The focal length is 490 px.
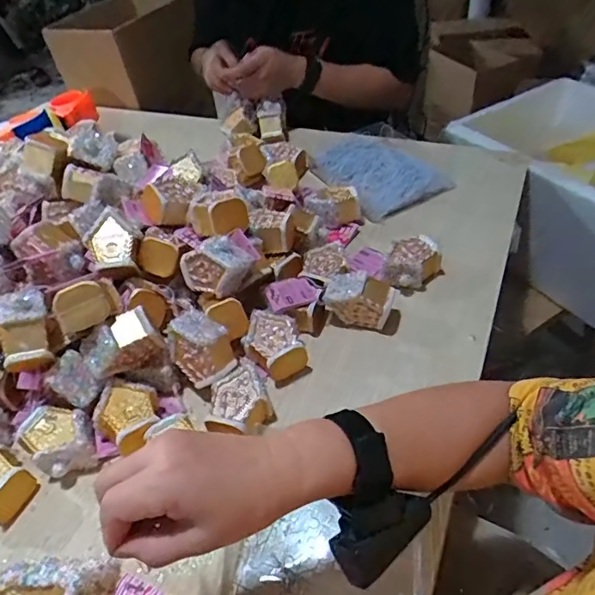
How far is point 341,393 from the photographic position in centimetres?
59.7

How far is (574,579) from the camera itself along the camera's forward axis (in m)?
0.397

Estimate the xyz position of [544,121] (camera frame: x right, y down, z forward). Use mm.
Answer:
(619, -441, 1226)

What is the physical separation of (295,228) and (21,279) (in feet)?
1.213

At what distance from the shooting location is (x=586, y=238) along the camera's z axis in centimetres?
81.5

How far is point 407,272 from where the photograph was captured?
66.6 cm

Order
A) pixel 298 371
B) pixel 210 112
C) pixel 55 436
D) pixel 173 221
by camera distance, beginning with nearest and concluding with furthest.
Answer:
pixel 55 436 < pixel 298 371 < pixel 173 221 < pixel 210 112

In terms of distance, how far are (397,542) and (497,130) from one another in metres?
1.126

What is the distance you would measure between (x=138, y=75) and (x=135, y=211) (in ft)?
2.322

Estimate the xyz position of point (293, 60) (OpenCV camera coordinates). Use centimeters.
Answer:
(-0.8, -46.2, 95.5)

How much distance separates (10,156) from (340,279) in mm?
579

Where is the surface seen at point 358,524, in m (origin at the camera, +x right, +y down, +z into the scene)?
(0.040, 0.150, 0.323)

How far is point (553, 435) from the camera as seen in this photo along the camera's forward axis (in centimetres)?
32.5

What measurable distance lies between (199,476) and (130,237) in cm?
40.8

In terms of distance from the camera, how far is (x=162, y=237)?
0.649 m

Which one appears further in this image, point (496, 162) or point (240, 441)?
point (496, 162)

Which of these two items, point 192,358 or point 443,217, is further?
point 443,217

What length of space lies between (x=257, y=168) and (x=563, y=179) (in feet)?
1.706

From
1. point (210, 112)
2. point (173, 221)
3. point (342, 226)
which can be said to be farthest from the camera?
point (210, 112)

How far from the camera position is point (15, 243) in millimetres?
592

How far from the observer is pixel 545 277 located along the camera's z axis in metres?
0.888

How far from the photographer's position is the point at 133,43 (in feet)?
3.788
